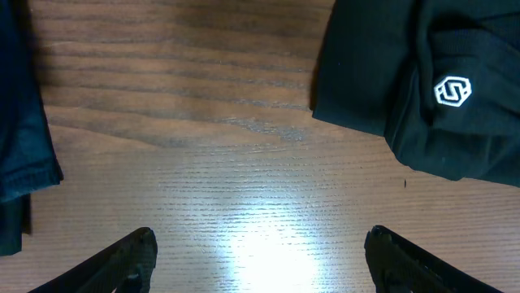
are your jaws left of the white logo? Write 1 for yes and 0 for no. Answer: 1
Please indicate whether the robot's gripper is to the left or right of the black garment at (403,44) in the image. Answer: left
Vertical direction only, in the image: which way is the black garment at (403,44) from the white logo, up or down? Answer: up
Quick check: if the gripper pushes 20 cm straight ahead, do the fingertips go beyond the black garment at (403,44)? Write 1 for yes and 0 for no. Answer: 1
